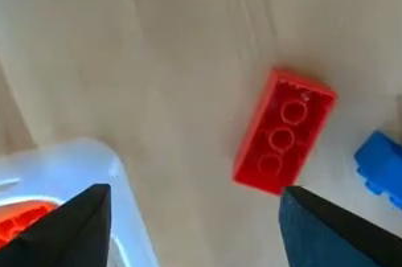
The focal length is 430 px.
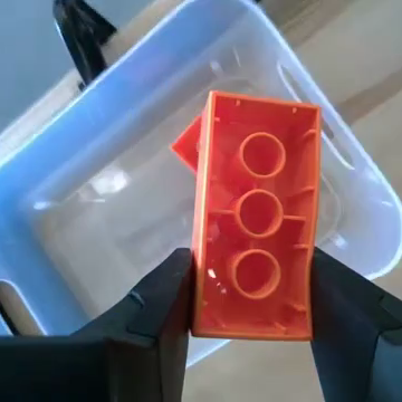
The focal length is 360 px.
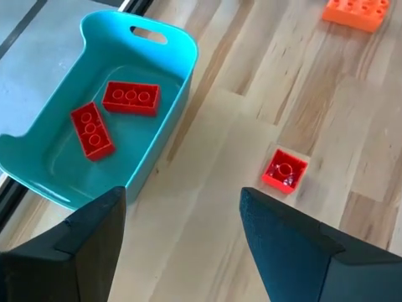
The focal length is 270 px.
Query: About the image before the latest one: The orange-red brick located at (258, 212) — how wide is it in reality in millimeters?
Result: 31
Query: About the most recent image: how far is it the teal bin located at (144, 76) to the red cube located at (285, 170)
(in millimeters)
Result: 202
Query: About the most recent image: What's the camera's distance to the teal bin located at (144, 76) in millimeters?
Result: 347
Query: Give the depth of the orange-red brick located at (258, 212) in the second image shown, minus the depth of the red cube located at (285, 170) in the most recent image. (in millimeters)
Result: -172
